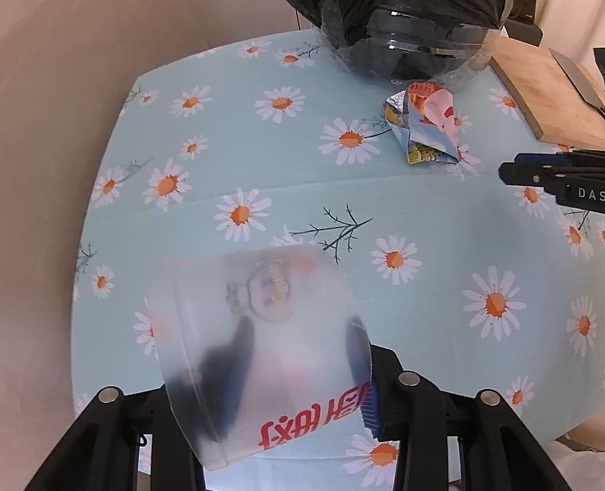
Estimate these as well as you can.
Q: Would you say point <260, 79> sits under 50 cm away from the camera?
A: yep
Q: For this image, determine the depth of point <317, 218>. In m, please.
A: 0.249 m
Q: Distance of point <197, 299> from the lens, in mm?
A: 68 mm
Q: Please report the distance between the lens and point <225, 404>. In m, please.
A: 0.060 m
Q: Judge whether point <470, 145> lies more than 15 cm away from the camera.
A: yep
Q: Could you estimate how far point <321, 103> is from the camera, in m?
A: 0.296 m
